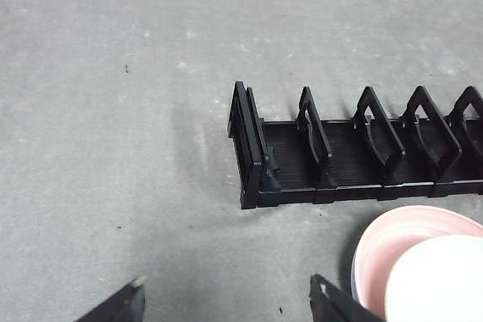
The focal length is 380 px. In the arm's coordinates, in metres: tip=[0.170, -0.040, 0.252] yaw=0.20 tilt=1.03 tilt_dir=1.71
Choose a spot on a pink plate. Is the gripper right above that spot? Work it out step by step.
Pink plate: at (383, 247)
Where the gripper would land: below the picture
Error right in the picture ≈ 0.187 m
Error up in the picture ≈ 0.158 m
Picture right, in the arm's axes = (cos(yaw), sin(yaw)) = (cos(0.20), sin(0.20)) = (0.980, 0.199)
Picture up, in the arm's axes = (-sin(yaw), cos(yaw)) = (-0.199, 0.980)
Move = error right * picture right + error up * picture up = 0.187 * (0.980, 0.199) + 0.158 * (-0.199, 0.980) = (0.152, 0.192) m
New position = tip + move = (0.170, -0.040) + (0.152, 0.192) = (0.322, 0.152) m
Length of the move = sqrt(0.152^2 + 0.192^2) = 0.245 m
Lined up (within 0.02 m)? 0.245 >= 0.02, so no
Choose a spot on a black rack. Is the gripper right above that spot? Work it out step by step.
Black rack: at (358, 161)
Where the gripper would land: below the picture
Error right in the picture ≈ 0.177 m
Error up in the picture ≈ 0.266 m
Picture right, in the arm's axes = (cos(yaw), sin(yaw)) = (cos(0.20), sin(0.20)) = (0.980, 0.199)
Picture up, in the arm's axes = (-sin(yaw), cos(yaw)) = (-0.199, 0.980)
Move = error right * picture right + error up * picture up = 0.177 * (0.980, 0.199) + 0.266 * (-0.199, 0.980) = (0.121, 0.296) m
New position = tip + move = (0.170, -0.040) + (0.121, 0.296) = (0.291, 0.256) m
Length of the move = sqrt(0.121^2 + 0.296^2) = 0.320 m
Lined up (within 0.02 m)? 0.320 >= 0.02, so no
